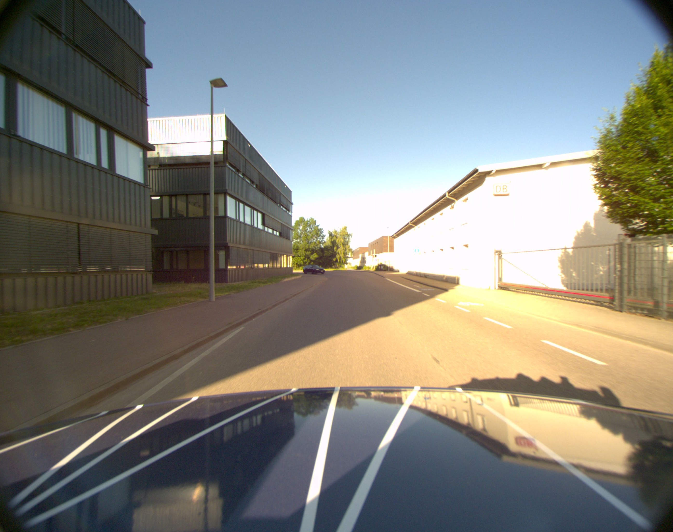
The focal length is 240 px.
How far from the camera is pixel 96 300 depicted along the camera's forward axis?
788 cm

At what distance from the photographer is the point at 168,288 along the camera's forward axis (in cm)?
1369

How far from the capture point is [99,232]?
7910 mm

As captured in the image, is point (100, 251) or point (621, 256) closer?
point (621, 256)

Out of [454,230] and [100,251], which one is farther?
[454,230]

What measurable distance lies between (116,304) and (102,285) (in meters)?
0.77

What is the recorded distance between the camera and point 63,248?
22.7 feet

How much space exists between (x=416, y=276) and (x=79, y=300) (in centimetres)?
2680

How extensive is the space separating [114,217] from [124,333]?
17.4ft

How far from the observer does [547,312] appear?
25.8 feet

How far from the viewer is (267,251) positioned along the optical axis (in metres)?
22.6

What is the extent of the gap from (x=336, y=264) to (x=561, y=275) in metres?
59.7

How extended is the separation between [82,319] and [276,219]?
20.0m

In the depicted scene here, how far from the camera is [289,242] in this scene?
99.8 feet

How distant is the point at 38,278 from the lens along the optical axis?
6.37 metres

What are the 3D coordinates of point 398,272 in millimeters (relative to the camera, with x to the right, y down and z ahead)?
(9300, 592, 36261)

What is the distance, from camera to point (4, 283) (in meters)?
5.86

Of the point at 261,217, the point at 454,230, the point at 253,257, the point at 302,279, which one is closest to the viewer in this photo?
the point at 454,230

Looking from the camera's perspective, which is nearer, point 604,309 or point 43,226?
point 43,226

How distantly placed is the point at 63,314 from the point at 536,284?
19.5m

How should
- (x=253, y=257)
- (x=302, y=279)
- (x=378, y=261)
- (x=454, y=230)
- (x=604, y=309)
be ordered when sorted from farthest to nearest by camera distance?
(x=378, y=261)
(x=302, y=279)
(x=253, y=257)
(x=454, y=230)
(x=604, y=309)

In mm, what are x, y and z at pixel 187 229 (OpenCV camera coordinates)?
(-10223, -2638, 16033)

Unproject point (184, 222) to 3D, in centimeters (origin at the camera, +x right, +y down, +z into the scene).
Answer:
(-1036, -311, 1601)
